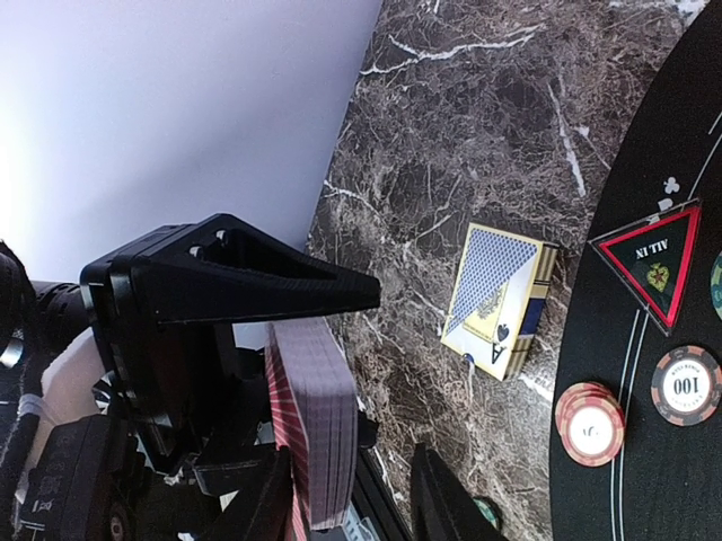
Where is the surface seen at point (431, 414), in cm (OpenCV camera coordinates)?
(6.8, 12.1, 30.7)

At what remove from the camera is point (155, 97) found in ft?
1.40

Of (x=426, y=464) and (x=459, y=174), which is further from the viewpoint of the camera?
(x=459, y=174)

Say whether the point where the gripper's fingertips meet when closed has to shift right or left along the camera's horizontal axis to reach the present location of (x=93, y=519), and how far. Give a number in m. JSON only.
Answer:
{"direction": "left", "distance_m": 0.059}

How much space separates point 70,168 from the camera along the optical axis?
42.3 cm

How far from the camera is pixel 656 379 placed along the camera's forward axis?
0.483 ft

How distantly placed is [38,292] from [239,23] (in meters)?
0.43

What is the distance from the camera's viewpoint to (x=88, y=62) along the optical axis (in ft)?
1.20

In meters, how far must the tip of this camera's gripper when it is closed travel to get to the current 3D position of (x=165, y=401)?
0.07

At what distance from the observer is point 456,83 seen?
12.00 inches

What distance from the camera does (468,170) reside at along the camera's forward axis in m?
0.29

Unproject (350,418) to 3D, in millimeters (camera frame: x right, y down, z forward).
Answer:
(0, 37, 91)

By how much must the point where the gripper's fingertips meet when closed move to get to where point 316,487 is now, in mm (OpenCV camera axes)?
(-10, 9, 4)

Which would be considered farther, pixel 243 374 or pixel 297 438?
pixel 243 374

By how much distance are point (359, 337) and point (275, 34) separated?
40.2 centimetres

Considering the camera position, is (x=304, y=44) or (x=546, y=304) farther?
(x=304, y=44)

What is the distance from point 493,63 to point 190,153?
40.0cm

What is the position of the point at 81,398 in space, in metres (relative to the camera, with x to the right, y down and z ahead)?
(-0.093, 0.044, 0.106)

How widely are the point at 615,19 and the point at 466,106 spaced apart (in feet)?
0.48

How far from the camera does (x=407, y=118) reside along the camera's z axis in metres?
0.37

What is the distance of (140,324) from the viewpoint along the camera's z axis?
0.368 feet

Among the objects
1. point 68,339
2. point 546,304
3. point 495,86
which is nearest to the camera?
point 68,339

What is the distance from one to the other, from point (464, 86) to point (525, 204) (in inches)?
5.02

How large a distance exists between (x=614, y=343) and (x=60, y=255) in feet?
2.17

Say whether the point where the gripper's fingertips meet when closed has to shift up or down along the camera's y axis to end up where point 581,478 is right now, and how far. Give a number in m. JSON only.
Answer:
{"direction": "down", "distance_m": 0.070}

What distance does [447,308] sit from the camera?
303 mm

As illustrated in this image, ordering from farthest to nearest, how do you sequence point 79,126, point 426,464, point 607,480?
point 79,126 > point 607,480 > point 426,464
